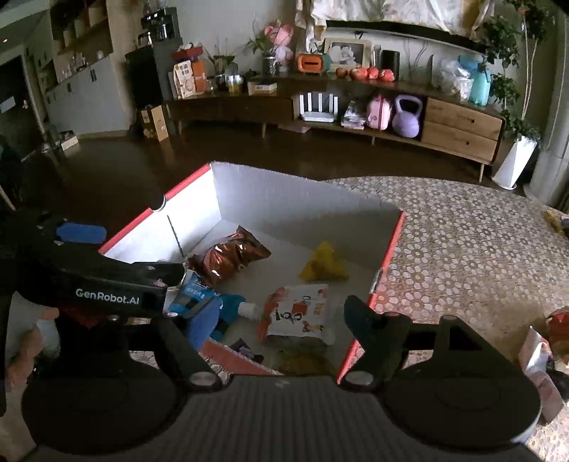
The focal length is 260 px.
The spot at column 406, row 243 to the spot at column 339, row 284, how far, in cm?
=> About 13.6 centimeters.
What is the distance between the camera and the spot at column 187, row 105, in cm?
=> About 185.9 centimeters.
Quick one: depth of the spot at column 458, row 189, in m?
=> About 0.465 meters.
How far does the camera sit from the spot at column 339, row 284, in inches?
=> About 12.7 inches.
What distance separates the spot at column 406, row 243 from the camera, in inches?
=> About 14.6 inches.
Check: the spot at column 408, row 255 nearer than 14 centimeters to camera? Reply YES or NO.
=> NO.
